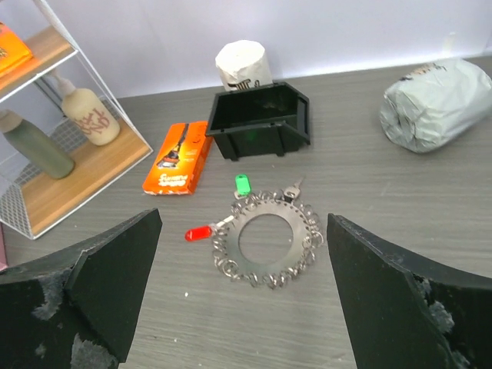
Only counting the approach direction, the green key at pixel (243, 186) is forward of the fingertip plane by 0.26 metres.
